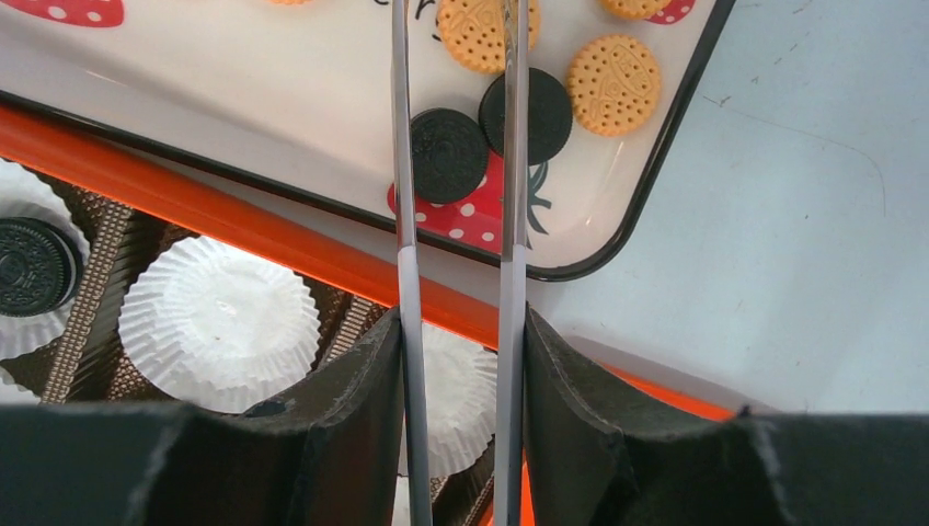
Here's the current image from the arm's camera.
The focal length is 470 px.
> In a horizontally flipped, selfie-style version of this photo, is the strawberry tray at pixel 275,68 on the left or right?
Right
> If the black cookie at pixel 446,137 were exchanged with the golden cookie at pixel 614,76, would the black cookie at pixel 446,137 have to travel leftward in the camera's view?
No
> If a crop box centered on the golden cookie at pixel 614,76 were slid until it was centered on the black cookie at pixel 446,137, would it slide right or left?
Left
